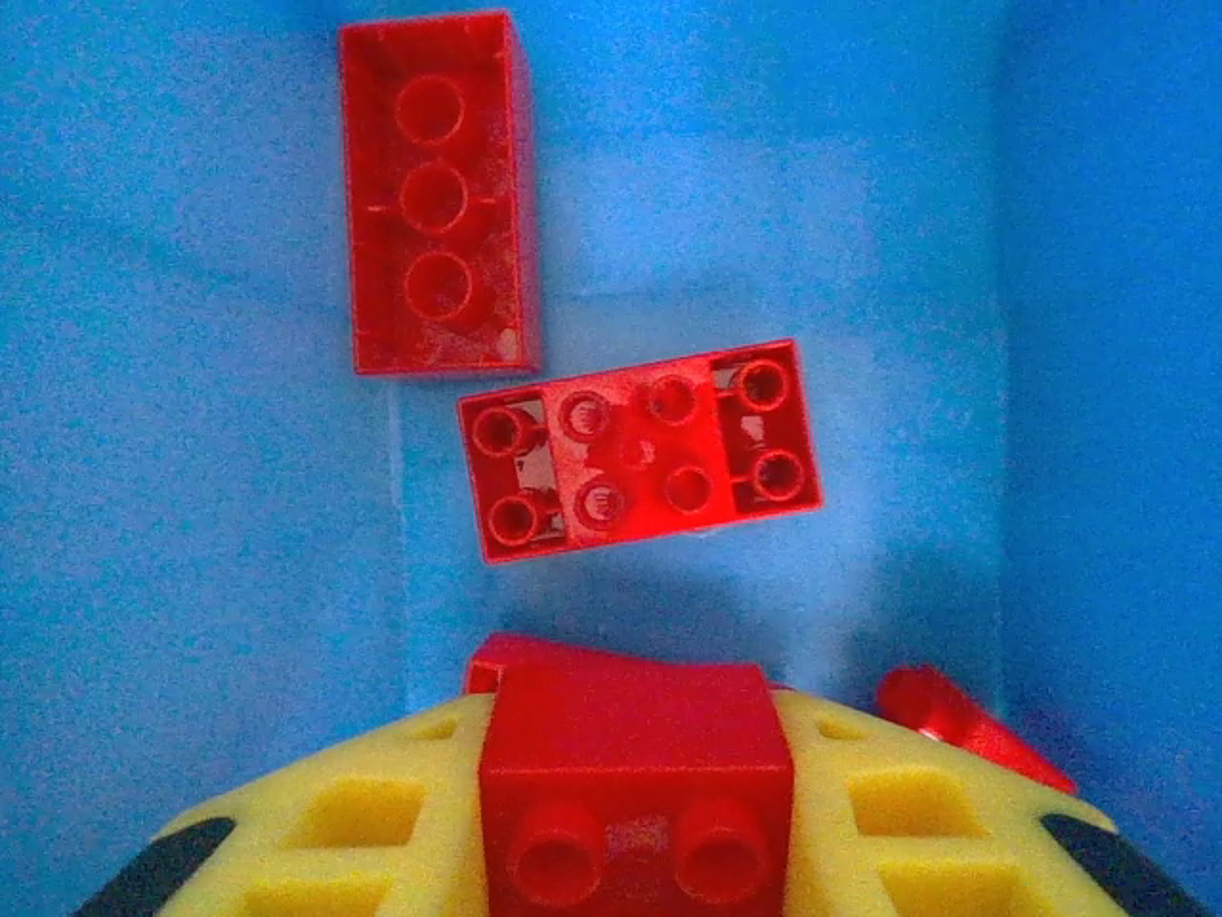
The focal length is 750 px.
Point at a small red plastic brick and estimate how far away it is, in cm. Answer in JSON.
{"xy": [434, 86], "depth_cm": 13.6}
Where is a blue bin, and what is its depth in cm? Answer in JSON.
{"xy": [961, 195], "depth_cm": 15.0}
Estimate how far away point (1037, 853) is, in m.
0.058
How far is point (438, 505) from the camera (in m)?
0.159
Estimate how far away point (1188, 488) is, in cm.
10.0
